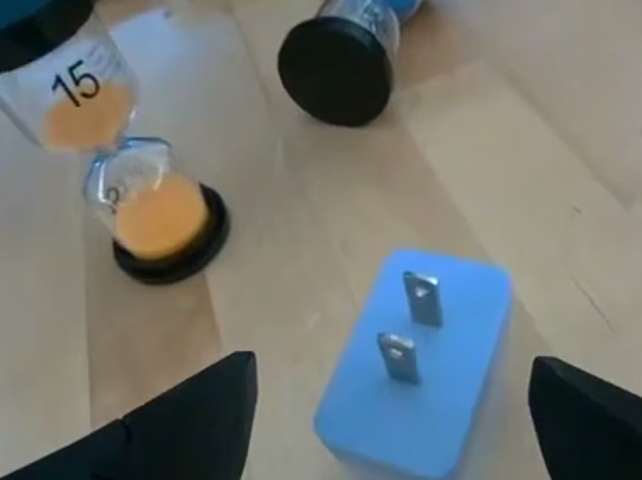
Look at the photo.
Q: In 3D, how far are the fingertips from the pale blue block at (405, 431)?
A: 15 millimeters
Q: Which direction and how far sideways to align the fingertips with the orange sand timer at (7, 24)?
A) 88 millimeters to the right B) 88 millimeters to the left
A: B
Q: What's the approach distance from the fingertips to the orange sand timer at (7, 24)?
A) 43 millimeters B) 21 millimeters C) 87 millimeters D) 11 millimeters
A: A
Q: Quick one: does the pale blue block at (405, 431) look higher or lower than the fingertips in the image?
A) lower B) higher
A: A
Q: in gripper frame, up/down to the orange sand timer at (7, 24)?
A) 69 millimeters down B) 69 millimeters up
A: B
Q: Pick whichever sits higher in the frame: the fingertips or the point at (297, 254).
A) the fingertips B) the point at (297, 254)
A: B
